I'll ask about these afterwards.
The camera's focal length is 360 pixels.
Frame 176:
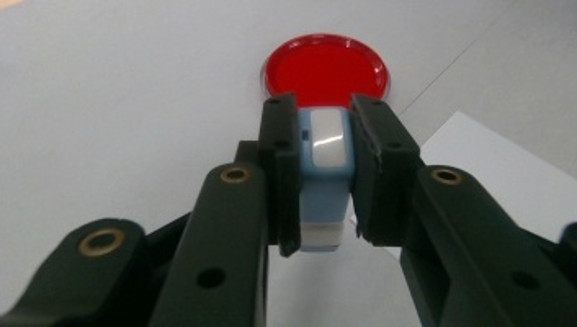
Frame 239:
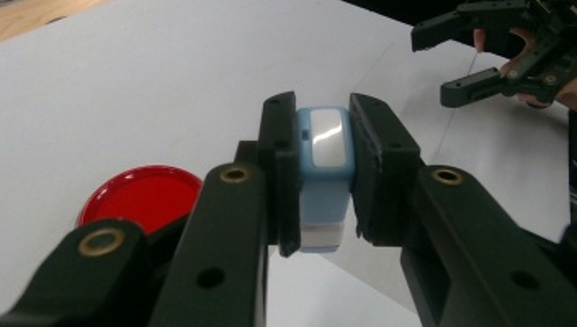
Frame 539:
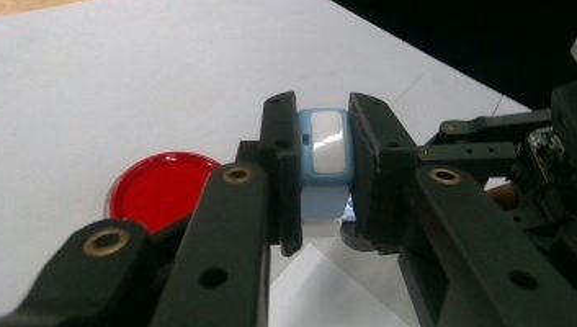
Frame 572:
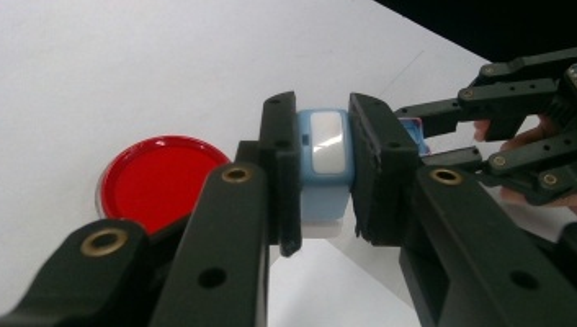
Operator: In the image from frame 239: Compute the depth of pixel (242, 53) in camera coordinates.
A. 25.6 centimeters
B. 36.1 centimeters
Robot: B.
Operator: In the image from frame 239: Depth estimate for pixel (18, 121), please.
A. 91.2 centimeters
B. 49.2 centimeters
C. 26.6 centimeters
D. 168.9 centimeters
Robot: C.
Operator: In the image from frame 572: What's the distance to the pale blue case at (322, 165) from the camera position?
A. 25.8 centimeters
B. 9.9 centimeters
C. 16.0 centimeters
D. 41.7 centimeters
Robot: B.
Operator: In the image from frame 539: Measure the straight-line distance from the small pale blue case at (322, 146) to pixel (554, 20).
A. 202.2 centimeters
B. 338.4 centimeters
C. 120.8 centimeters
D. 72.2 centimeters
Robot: D.
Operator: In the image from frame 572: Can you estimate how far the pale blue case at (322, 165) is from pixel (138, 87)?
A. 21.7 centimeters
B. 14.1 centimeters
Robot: A.
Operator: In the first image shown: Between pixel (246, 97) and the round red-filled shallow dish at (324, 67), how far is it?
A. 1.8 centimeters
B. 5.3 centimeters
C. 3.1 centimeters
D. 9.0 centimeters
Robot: B.
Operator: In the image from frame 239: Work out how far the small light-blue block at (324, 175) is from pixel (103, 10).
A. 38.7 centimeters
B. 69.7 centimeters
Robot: A.
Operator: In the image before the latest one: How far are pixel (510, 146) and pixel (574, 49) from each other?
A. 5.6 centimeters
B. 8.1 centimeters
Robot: A.
